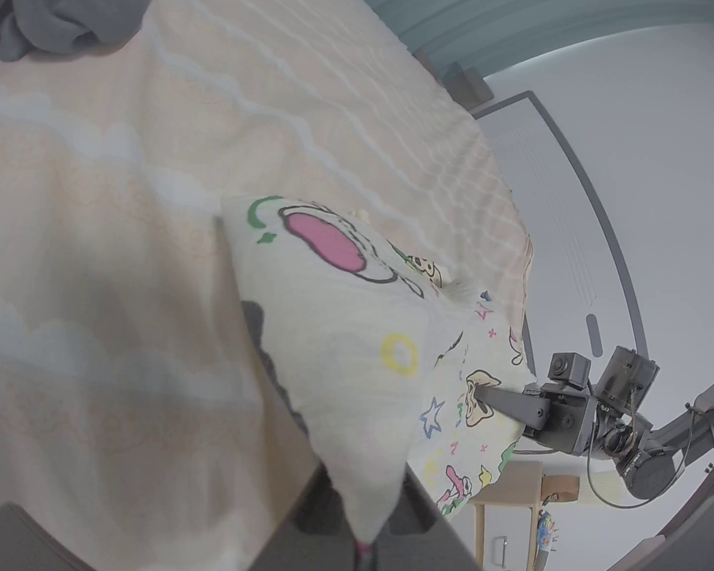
### ok so the spot at pixel <388, 211> and the spot at pixel <547, 164>, which one is further away from the camera in this shot
The spot at pixel <547, 164>

### Are the camera and the spot at pixel <484, 365> separated by more than 0.07 meters?
Yes

### depth from camera for the spot at pixel <202, 111>
0.105 meters

### closer to camera: the spot at pixel <307, 179> or the spot at pixel <128, 338>?
The spot at pixel <128, 338>

### Taking depth into account, what's the distance between the spot at pixel <202, 111> and the spot at pixel <307, 179>?
0.072 meters

### I'm checking: the spot at pixel <169, 282> further than 0.16 meters from the camera?
No

